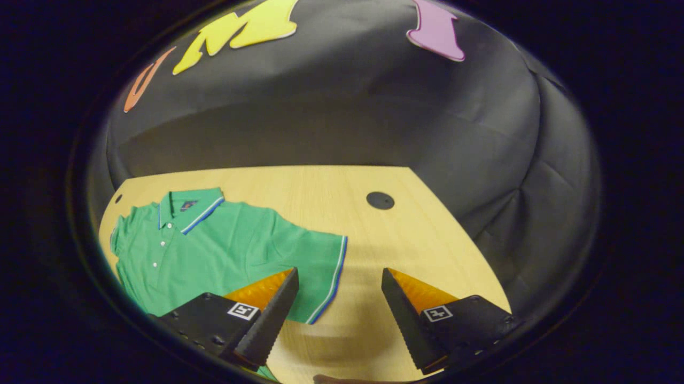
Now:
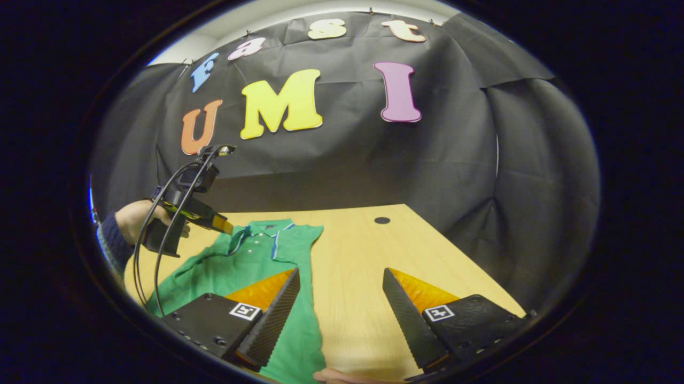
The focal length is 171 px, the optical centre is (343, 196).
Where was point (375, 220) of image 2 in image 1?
[368, 198]
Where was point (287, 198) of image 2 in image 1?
[223, 151]
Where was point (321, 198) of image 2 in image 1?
[276, 150]
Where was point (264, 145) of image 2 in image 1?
[197, 74]
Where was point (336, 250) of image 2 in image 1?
hidden
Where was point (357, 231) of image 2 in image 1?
[337, 227]
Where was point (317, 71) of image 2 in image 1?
out of view
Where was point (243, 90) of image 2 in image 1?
out of view
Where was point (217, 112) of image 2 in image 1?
out of view
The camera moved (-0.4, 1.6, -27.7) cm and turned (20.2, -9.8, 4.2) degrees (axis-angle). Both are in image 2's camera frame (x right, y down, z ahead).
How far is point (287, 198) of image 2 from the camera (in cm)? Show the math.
Same point in image 1: (223, 151)
Lens distortion: too large to triangulate
Depth ≈ 65.7 cm
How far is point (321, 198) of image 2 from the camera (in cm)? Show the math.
Same point in image 1: (276, 150)
Lens distortion: too large to triangulate
Depth ≈ 66.2 cm
